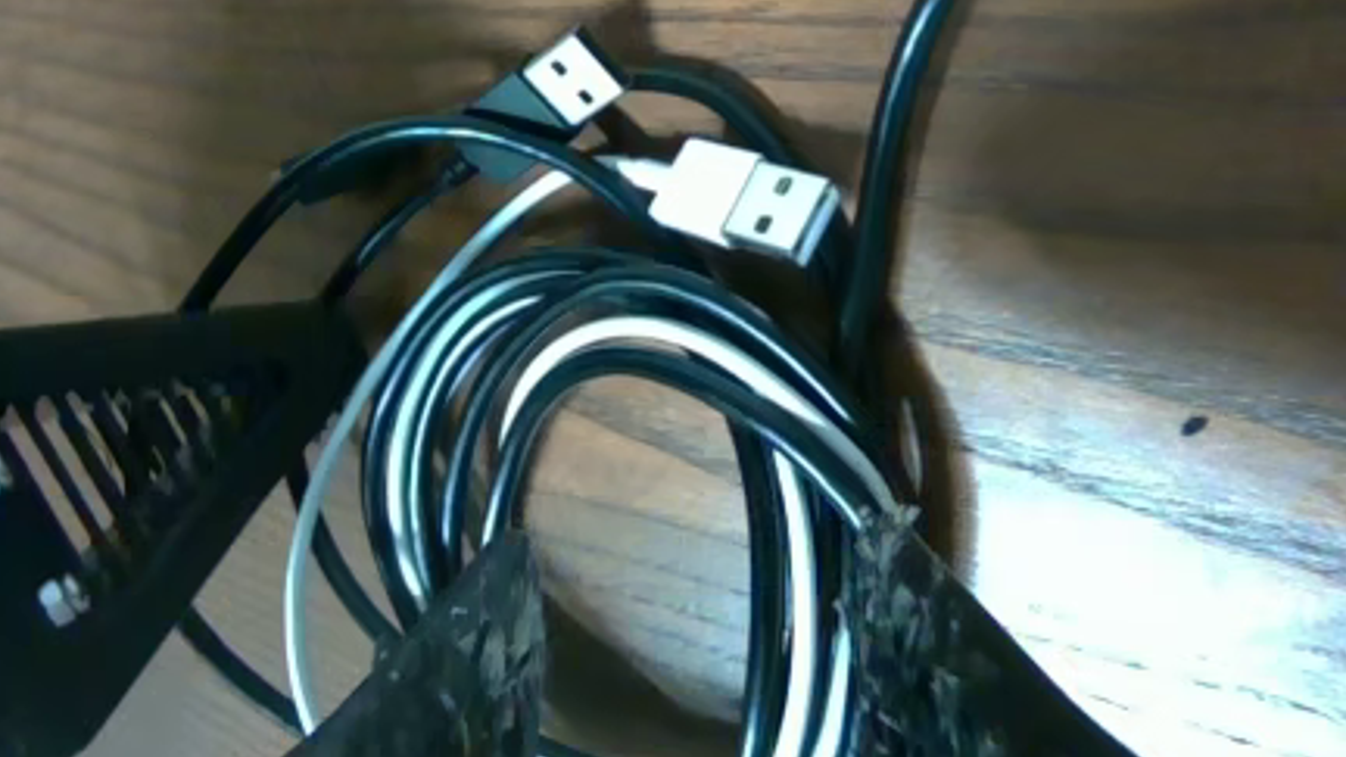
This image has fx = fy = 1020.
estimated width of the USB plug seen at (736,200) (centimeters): 1.4
